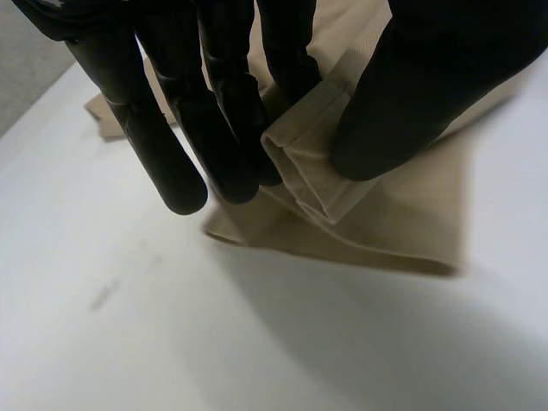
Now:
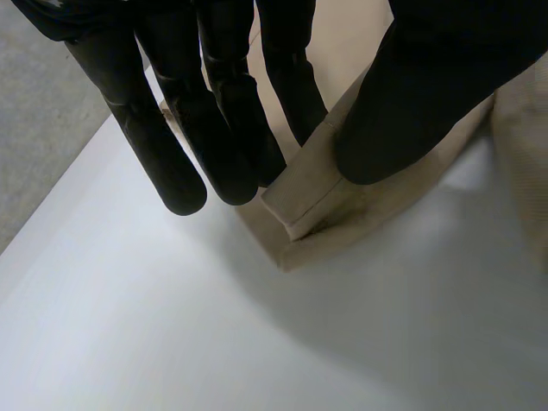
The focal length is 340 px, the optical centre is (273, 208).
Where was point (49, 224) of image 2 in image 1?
[30, 130]
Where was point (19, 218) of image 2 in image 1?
[5, 124]
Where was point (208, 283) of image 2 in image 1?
[111, 165]
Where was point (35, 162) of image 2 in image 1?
[21, 83]
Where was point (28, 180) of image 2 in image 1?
[14, 96]
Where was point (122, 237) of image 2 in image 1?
[76, 142]
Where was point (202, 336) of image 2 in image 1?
[102, 185]
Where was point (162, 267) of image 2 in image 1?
[93, 157]
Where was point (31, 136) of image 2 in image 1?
[18, 62]
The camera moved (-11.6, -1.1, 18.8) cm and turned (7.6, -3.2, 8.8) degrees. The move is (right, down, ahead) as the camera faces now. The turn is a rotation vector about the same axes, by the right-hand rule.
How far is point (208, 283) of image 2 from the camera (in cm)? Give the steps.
Same point in image 1: (111, 165)
Lens distortion: small
With the camera's turn undone = (111, 165) rotated by (-7.6, 3.2, -8.8) degrees = (133, 234)
Disparity in x = 133 - 208 = -75 px
Pixels from centre = 133 - 273 = -140 px
Depth = (focal length * move right - pixels from centre * move ahead) / disparity = (340 * (-11.6) - (-140) * 18.8) / (-75) = (-3944 - (-2632)) / (-75) = -1312 / (-75) = 17.5 cm
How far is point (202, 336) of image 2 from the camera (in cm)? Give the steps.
Same point in image 1: (102, 185)
Lens distortion: small
With the camera's turn undone = (102, 185) rotated by (-7.6, 3.2, -8.8) degrees = (126, 254)
Disparity in y = 254 - 336 = -82 px
Pixels from centre = 254 - 208 = 46 px
Depth = (focal length * move down - pixels from centre * move ahead) / disparity = (340 * (-1.1) - 46 * 18.8) / (-82) = (-374 - 864.8) / (-82) = -1238.8 / (-82) = 15.1 cm
